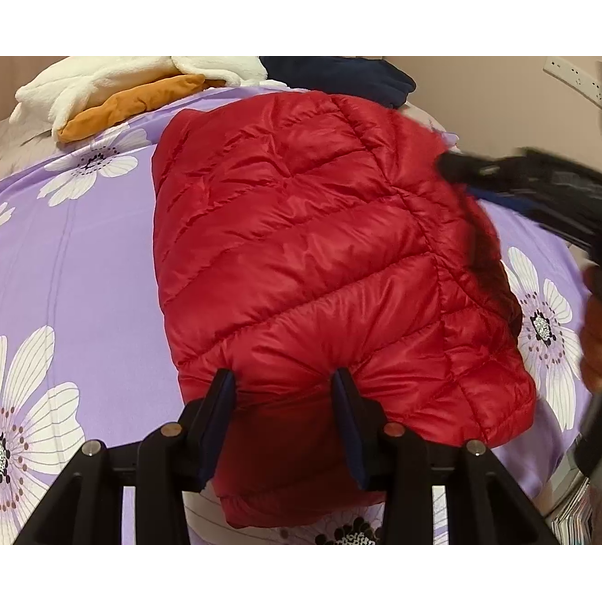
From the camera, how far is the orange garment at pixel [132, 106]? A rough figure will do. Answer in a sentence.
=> The camera sees the orange garment at pixel [132, 106] at a depth of 13 inches.
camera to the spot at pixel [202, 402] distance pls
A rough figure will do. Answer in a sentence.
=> The spot at pixel [202, 402] appears at a camera distance of 3 inches.
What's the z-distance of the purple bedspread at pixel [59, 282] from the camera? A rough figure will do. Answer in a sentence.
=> The depth of the purple bedspread at pixel [59, 282] is 8 inches.
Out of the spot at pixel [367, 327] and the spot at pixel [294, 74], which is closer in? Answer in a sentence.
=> The nearer to the camera, of the spot at pixel [367, 327] and the spot at pixel [294, 74], is the spot at pixel [367, 327].
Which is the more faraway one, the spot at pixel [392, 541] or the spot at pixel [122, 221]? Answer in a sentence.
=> Between the spot at pixel [392, 541] and the spot at pixel [122, 221], the greater distance from the camera belongs to the spot at pixel [122, 221].
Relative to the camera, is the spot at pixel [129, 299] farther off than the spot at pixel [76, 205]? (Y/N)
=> N
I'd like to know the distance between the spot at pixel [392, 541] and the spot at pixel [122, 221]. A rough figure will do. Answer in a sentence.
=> A straight line from the spot at pixel [392, 541] to the spot at pixel [122, 221] would be 14 inches long.
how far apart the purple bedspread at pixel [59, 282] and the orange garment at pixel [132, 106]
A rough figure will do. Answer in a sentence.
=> The distance of the purple bedspread at pixel [59, 282] from the orange garment at pixel [132, 106] is about 14 inches.
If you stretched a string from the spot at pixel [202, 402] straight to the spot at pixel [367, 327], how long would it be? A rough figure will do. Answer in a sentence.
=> Taking depth into account, the spot at pixel [202, 402] and the spot at pixel [367, 327] are 3 inches apart.
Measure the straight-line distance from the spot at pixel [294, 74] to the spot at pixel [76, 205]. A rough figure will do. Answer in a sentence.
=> The vector from the spot at pixel [294, 74] to the spot at pixel [76, 205] has a length of 19 inches.
